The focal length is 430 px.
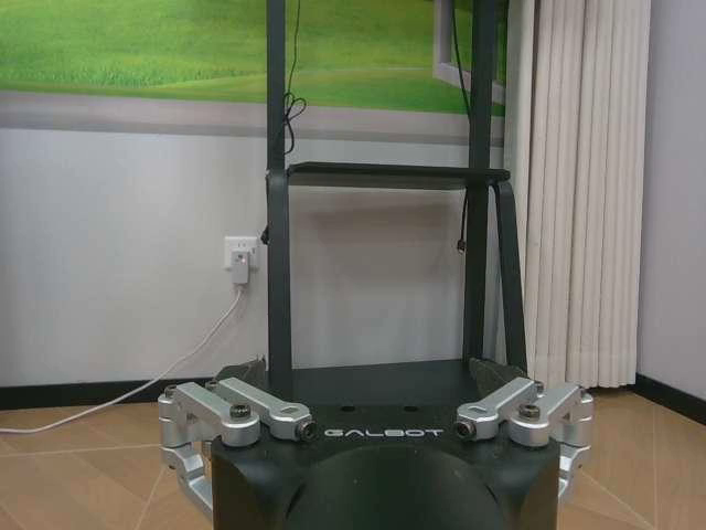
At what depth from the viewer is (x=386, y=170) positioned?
0.861 m

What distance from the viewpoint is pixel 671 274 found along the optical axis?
1098 mm

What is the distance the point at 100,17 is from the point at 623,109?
51.62 inches

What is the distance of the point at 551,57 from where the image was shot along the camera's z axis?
106.5cm

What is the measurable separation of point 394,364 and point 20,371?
942mm

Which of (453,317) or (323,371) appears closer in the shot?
(323,371)

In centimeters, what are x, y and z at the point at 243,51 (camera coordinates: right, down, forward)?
(-26.0, -54.3, 106.6)

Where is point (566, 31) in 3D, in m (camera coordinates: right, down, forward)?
(0.546, -0.593, 1.063)

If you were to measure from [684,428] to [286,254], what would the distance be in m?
1.010

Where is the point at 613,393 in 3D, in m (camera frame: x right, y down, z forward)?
(0.747, 0.349, 1.199)

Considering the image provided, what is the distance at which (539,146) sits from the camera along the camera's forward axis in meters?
1.084

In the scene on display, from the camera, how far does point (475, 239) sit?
1107mm

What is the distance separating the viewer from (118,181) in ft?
3.441

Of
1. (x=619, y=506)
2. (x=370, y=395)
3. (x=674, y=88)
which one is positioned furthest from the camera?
(x=674, y=88)

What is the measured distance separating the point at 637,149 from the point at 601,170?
0.116 metres

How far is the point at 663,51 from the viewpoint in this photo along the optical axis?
1.095m

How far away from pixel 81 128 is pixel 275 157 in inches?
19.08

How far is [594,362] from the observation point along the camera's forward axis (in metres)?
1.157

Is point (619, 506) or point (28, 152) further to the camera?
point (28, 152)

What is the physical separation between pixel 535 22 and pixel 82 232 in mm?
1241

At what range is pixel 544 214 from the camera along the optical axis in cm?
109.9

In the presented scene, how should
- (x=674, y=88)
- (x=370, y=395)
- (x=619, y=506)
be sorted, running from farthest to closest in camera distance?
(x=674, y=88), (x=370, y=395), (x=619, y=506)

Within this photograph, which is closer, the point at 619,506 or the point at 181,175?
the point at 619,506
